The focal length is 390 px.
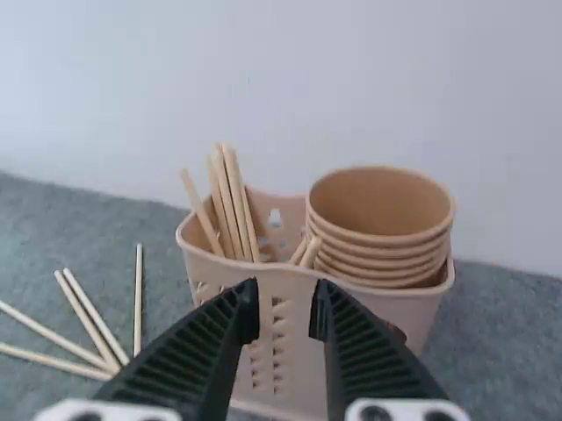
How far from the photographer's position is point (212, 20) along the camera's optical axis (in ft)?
1.282

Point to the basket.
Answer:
[263, 289]

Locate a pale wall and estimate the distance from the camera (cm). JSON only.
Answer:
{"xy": [263, 79], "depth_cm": 40.7}

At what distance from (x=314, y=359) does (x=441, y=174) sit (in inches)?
9.93

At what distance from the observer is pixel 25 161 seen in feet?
1.854

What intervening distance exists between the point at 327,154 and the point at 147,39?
225mm

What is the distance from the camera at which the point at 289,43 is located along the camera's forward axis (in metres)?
0.382

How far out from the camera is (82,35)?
0.436m

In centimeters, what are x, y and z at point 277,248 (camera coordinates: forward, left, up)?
(28.7, 0.8, -2.7)

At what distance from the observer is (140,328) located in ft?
1.192

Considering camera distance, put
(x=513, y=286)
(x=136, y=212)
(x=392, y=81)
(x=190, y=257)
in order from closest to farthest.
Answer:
(x=190, y=257) → (x=392, y=81) → (x=513, y=286) → (x=136, y=212)

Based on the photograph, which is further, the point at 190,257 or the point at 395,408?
the point at 190,257

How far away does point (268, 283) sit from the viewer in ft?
0.691

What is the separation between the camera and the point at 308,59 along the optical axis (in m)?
0.385

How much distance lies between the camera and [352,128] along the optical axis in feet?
1.344

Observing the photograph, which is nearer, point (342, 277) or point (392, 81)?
point (342, 277)

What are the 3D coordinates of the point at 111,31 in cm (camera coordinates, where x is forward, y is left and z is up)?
(42.5, 19.0, 19.3)

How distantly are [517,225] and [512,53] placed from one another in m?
0.176

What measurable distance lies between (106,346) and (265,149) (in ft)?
0.828
